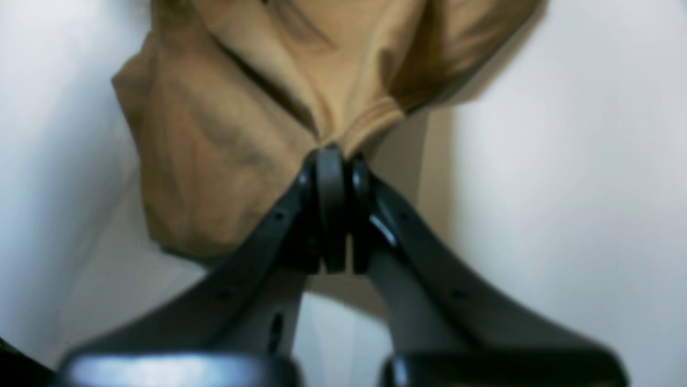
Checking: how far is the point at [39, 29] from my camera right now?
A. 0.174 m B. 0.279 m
B
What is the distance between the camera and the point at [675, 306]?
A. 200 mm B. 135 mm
B
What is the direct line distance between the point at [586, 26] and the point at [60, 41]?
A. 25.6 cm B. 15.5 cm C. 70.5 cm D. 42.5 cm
D
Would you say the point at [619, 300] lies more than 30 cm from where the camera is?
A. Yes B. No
B
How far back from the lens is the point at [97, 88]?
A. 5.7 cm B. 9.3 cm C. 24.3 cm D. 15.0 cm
C
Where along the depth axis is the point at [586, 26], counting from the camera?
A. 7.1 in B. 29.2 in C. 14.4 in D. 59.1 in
A
